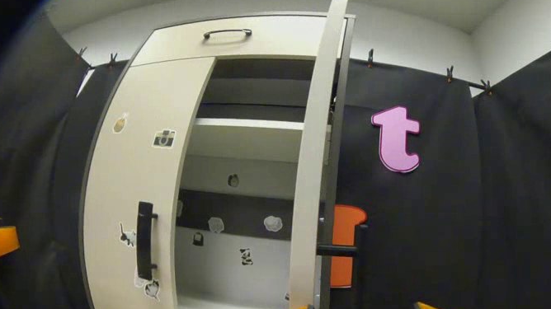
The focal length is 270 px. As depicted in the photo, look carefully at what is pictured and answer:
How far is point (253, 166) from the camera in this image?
26.48 inches

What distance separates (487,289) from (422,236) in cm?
32.6

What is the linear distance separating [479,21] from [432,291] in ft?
6.690

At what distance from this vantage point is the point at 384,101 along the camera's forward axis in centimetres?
83.9

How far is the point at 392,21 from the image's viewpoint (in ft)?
4.903

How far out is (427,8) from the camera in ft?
4.656

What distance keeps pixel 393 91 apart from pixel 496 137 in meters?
0.427

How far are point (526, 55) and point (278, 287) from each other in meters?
1.634

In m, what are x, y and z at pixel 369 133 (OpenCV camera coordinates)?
(0.295, -0.079, 0.805)

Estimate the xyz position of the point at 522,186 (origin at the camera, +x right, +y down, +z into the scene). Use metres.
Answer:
(0.723, 0.089, 0.527)

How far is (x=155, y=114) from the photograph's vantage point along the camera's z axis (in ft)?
1.298

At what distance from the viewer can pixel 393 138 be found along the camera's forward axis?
2.601ft

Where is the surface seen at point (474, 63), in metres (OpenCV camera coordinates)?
(1.251, -0.772, 1.314)

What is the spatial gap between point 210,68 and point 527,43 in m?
1.541

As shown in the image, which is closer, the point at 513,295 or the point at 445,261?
the point at 513,295

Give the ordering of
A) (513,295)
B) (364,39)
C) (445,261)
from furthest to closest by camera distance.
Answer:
1. (364,39)
2. (445,261)
3. (513,295)

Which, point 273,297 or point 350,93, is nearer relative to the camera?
point 273,297

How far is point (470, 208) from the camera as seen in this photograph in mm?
674

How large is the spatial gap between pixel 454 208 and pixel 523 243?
0.889 ft

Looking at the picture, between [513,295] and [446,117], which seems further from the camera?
[446,117]

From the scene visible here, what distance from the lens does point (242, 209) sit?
2.122 feet

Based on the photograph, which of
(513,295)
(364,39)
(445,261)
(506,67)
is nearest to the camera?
(513,295)

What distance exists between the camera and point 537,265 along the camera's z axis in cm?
37.7
